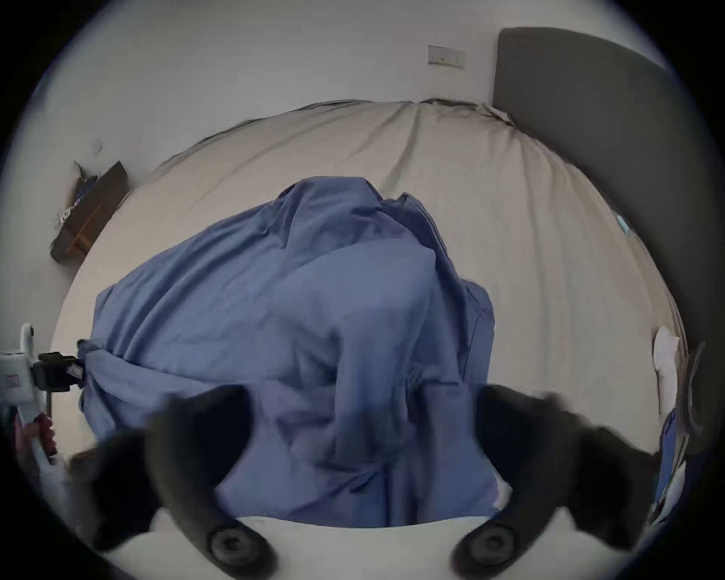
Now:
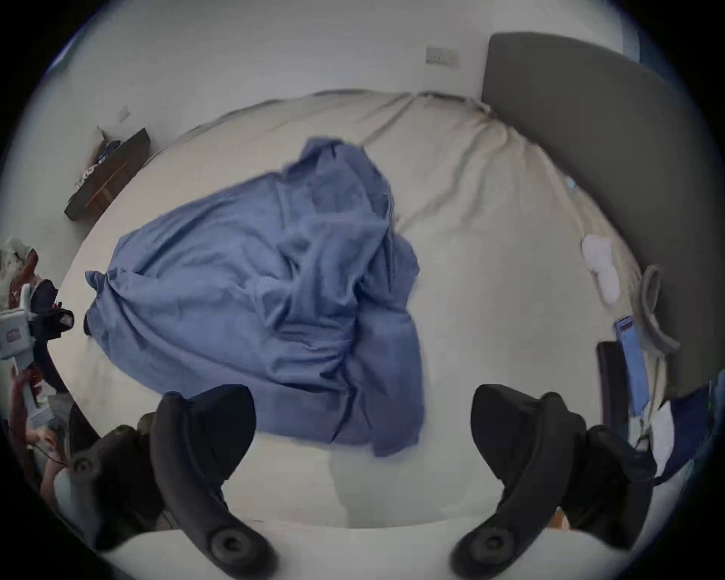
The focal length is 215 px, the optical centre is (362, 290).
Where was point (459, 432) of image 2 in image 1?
out of view
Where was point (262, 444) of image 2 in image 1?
out of view
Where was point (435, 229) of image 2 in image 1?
hidden
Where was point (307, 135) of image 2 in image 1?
[287, 178]
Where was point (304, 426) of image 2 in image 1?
out of view
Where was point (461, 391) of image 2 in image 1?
out of view
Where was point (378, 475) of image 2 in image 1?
out of view
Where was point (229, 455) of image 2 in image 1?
on the gripper
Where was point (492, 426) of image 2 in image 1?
on the gripper
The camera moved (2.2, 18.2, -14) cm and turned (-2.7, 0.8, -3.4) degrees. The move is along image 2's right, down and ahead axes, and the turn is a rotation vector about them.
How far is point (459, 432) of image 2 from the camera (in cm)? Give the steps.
Match in image 1: out of view, so can't triangulate
Depth ≈ 14.6 cm
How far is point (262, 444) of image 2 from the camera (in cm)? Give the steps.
Match in image 1: out of view, so can't triangulate
Depth ≈ 14.2 cm
